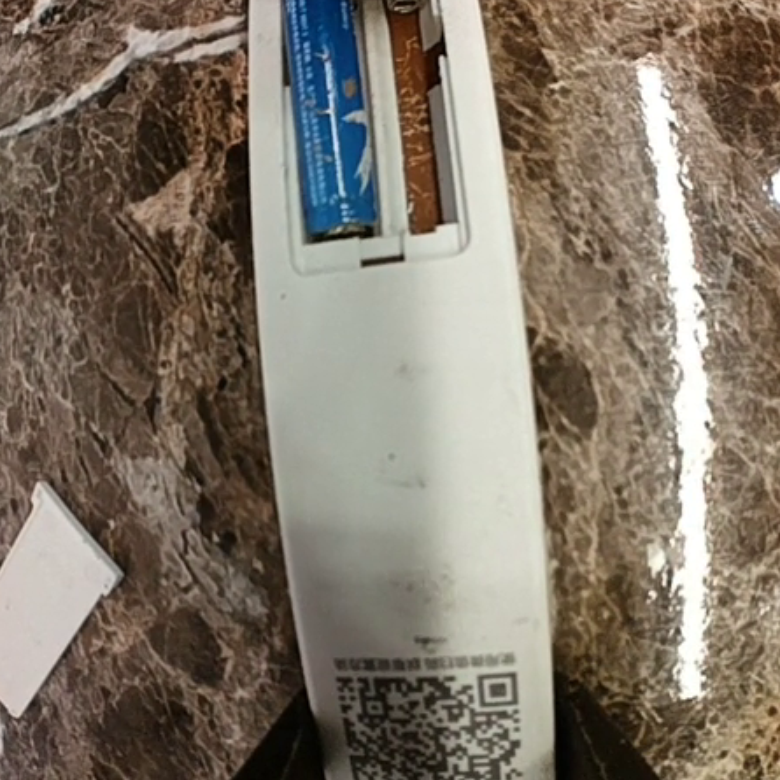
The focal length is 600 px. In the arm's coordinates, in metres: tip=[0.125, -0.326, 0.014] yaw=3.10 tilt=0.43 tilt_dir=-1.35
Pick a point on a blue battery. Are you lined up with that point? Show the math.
Blue battery: at (328, 100)
Where the gripper would land: (446, 698)
Error right in the image ≈ -0.013 m
Error up in the image ≈ 0.095 m
Image right, in the arm's axes = (cos(yaw), sin(yaw)) = (cos(3.10), sin(3.10)) = (-0.999, 0.042)
Image up, in the arm's axes = (-sin(yaw), cos(yaw)) = (-0.042, -0.999)
Move = error right × image right + error up × image up = -0.013 × (-0.999, 0.042) + 0.095 × (-0.042, -0.999) = (0.009, -0.095) m
Goal = tip + move = (0.125, -0.326) + (0.009, -0.095) = (0.134, -0.421) m
Distance to move = √(0.009² + (-0.095)²) = 0.095 m
Lined up (within 0.02 m)? 0.095 ≥ 0.02, so no
